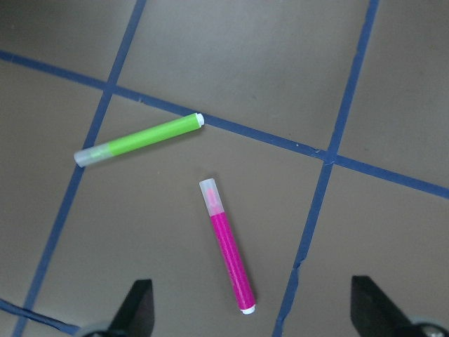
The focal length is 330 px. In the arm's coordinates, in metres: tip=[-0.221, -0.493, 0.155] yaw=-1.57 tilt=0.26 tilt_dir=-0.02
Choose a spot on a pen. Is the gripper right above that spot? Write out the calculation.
Pen: pixel (226, 242)
Where the gripper would land: (238, 252)
Offset right in the image ≈ -0.011 m
Offset up in the image ≈ 0.010 m
Image right, in the arm's axes = (cos(yaw), sin(yaw)) = (cos(-1.57), sin(-1.57)) = (0.001, -1.000)
Image up, in the arm's axes = (-sin(yaw), cos(yaw)) = (1.000, 0.001)
Move = offset right × image right + offset up × image up = -0.011 × (0.001, -1.000) + 0.010 × (1.000, 0.001) = (0.010, 0.011) m
New position = tip + move = (-0.221, -0.493) + (0.010, 0.011) = (-0.211, -0.482) m
Distance to move = √(0.010² + 0.011²) = 0.015 m
Lined up (within 0.02 m)? 0.015 < 0.02, so yes
